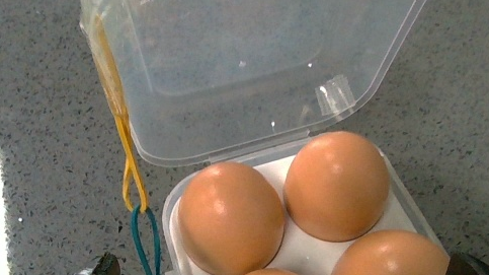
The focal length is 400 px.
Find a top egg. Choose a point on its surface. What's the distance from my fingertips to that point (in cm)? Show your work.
Where the fingertips would meet: pixel (274, 264), depth: about 10.0 cm
Top egg: pixel (232, 214), depth: about 14.2 cm
Forward = object depth - fingertip depth = 14.2 - 10.0 = 4.2 cm
Right of the fingertips: about -1.2 cm
Down from the fingertips: about -0.8 cm
Distance = sqrt(forward^2 + right^2 + down^2) = sqrt(4.2^2 + (-1.2)^2 + (-0.8)^2) = 4.4 cm
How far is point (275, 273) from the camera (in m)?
0.13
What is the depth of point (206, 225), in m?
0.14
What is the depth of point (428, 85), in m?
0.26
